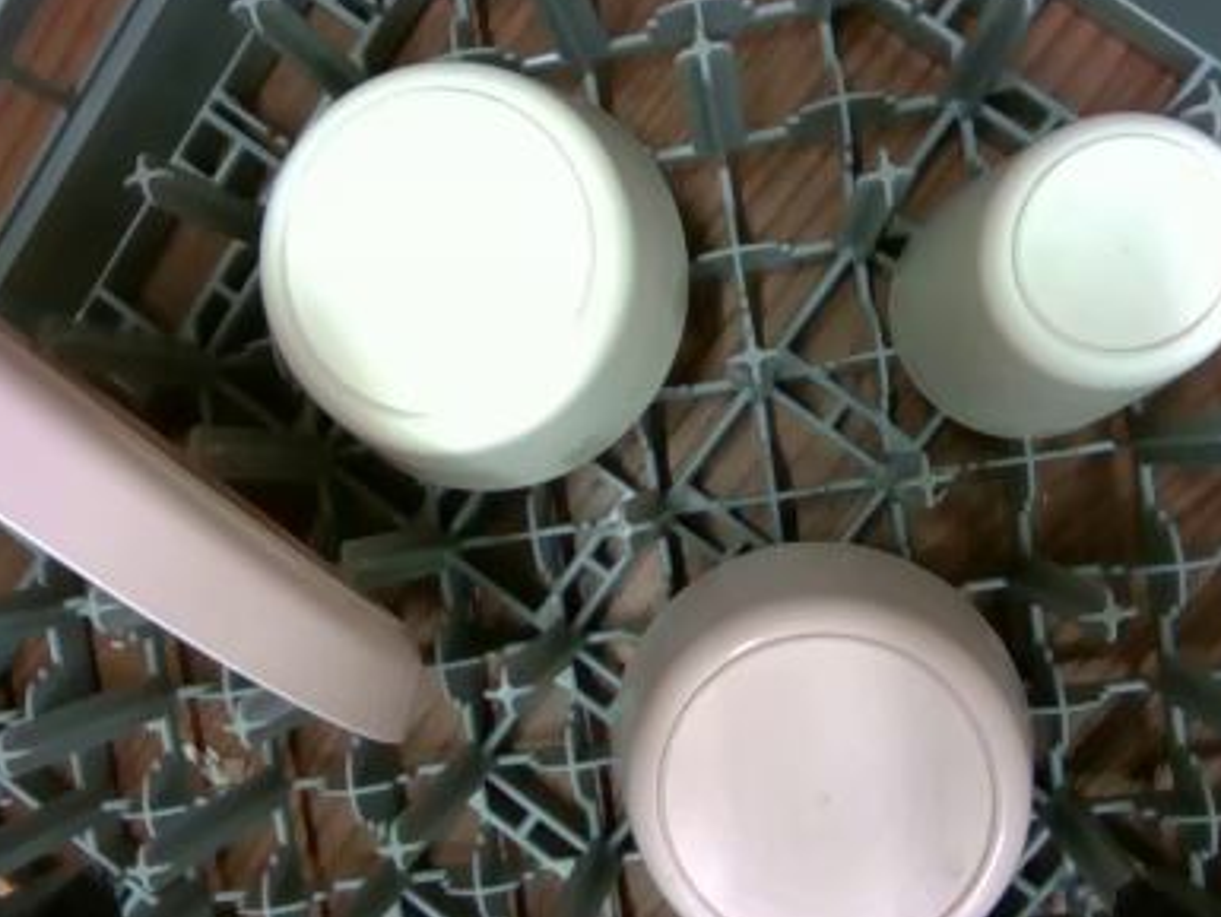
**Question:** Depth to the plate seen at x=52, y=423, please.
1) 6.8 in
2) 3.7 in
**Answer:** 1)

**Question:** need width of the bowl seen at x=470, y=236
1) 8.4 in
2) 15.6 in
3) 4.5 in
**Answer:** 3)

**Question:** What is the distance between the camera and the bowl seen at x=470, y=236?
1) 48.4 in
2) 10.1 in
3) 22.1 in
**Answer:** 2)

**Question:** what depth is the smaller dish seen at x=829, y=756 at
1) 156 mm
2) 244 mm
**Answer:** 2)

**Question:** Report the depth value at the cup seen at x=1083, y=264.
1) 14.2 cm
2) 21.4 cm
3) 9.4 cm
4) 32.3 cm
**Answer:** 2)

